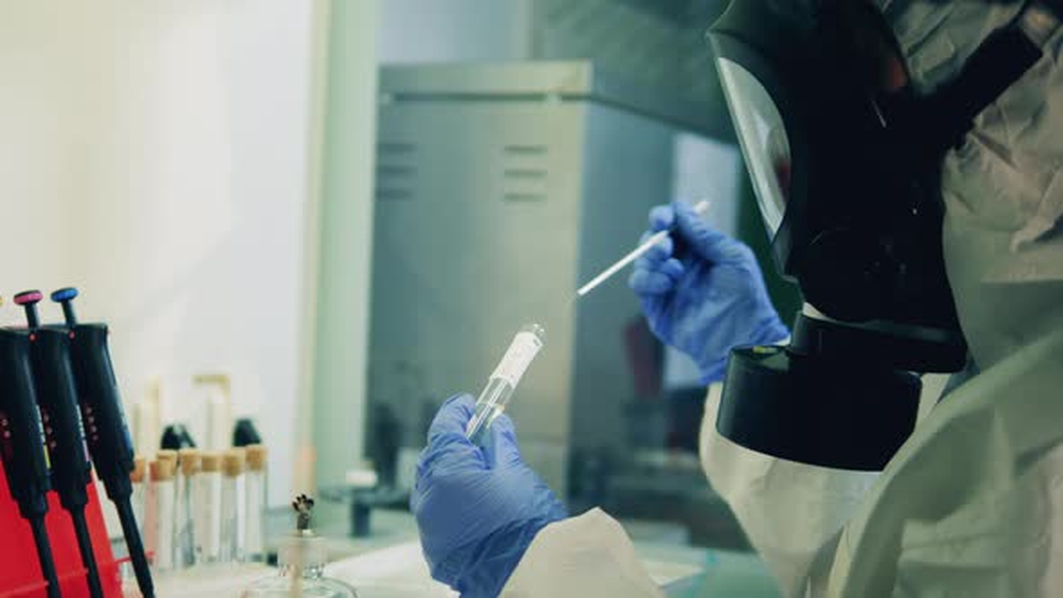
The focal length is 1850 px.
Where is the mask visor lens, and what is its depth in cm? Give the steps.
Position in the image: (759, 139)
Edge pixels: (737, 63), (777, 229)
Size in the image = √((777 − 737)² + (229 − 63)²) = 171 px
True size ≈ 11.1 cm
Depth = focal length × true size / size in the image = 1850 × 11.1 / 171 = 120.1 cm
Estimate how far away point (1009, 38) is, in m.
1.10
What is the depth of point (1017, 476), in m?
1.14
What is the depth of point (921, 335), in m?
1.19
